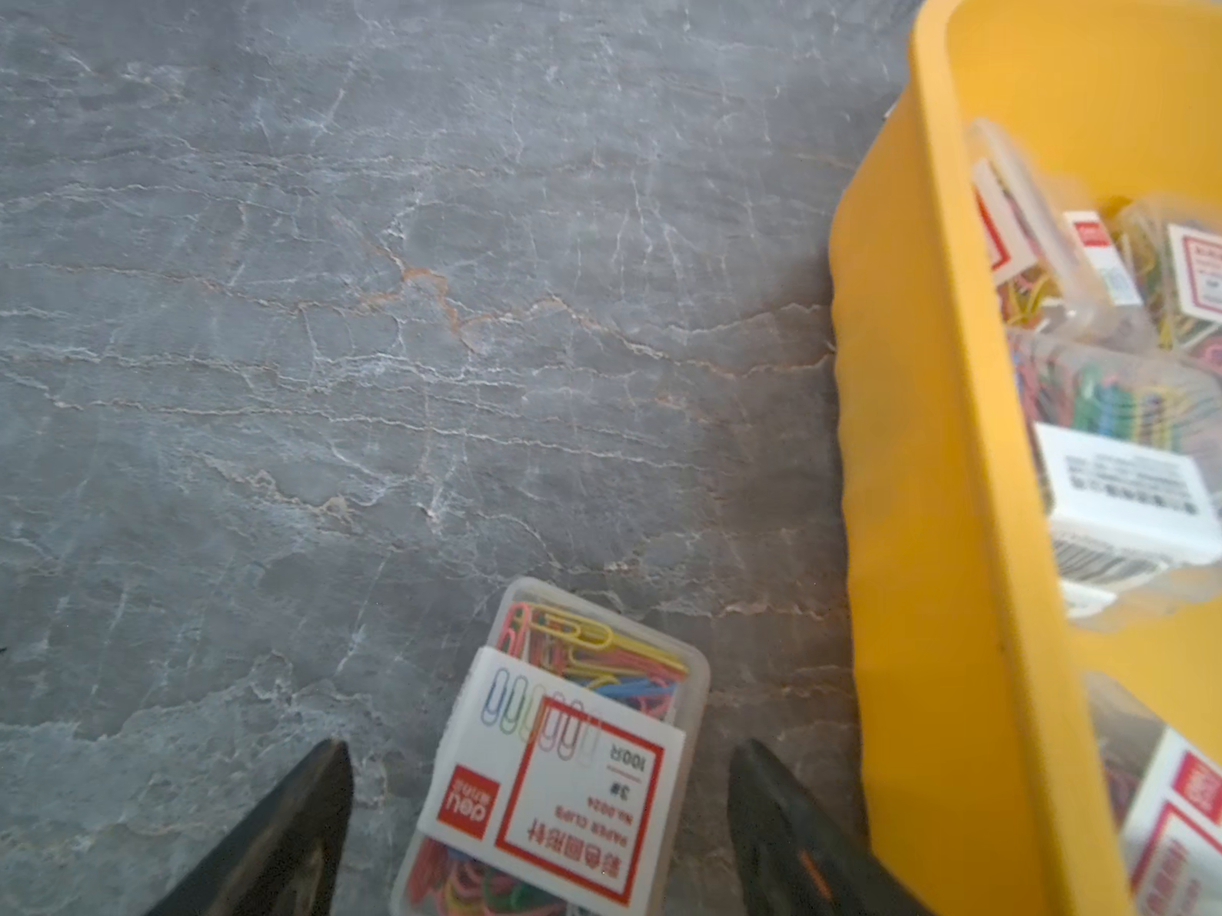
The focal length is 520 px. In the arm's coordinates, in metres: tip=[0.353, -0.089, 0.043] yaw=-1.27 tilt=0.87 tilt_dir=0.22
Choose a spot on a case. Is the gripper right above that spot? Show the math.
Case: at (555, 764)
Spot straight below the gripper: (534, 749)
Gap right in the image ≈ 0.004 m
Gap up in the image ≈ -0.002 m
Image right, in the arm's axes = (cos(yaw), sin(yaw)) = (cos(-1.27), sin(-1.27)) = (0.296, -0.955)
Image up, in the arm's axes = (-sin(yaw), cos(yaw)) = (0.955, 0.296)
Move = gap right · image right + gap up · image up = 0.004 · (0.296, -0.955) + (-0.002) · (0.955, 0.296) = (-0.001, -0.004) m
Goal = tip + move = (0.353, -0.089) + (-0.001, -0.004) = (0.352, -0.093) m
Length of the move = √((-0.001)² + (-0.004)²) = 0.004 m
Lined up (within 0.02 m)? 0.004 < 0.02, so yes
